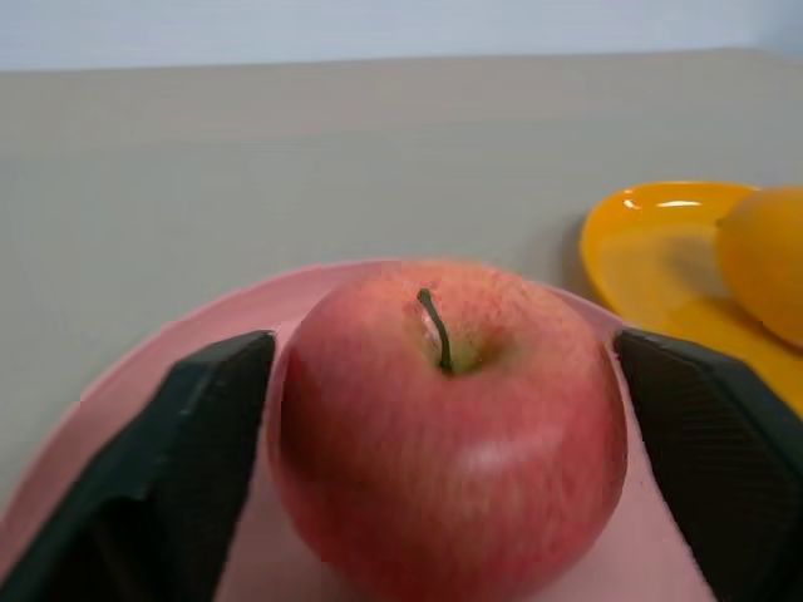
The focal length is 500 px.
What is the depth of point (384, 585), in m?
0.076
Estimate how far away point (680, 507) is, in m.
0.078
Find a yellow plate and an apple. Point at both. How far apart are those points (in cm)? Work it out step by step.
Yellow plate: pixel (648, 238), depth: about 26.4 cm
Apple: pixel (447, 444), depth: about 7.3 cm
Offset across the image: about 13.7 cm
Depth offset = 26.4 - 7.3 = 19.1 cm
Total distance = sqrt(offset across the image^2 + depth offset^2) = sqrt(13.7^2 + 19.1^2) = 23.5 cm
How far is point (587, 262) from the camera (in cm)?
22.4
